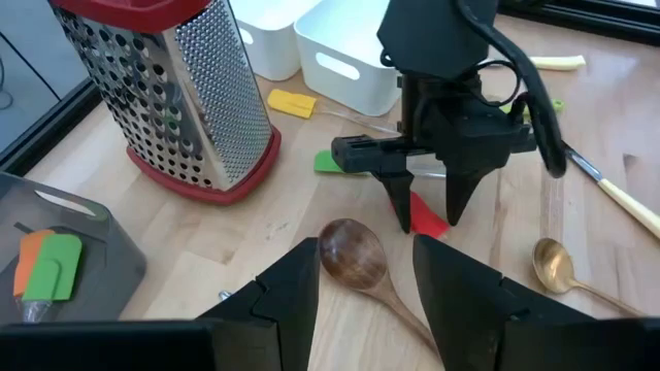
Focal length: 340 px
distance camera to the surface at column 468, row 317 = 71 mm
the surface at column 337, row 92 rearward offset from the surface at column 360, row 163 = 132 mm
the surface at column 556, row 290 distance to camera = 300 mm
